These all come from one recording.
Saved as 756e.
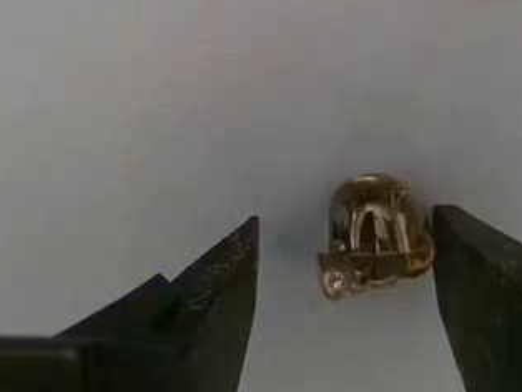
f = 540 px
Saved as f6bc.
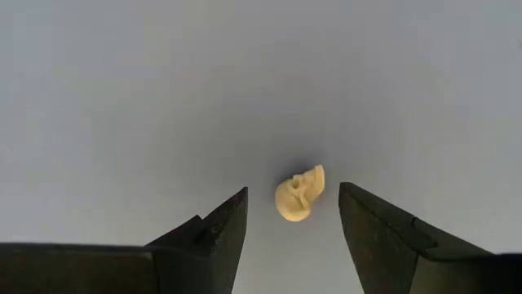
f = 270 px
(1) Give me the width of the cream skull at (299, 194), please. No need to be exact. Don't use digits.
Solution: Twenty-one millimetres
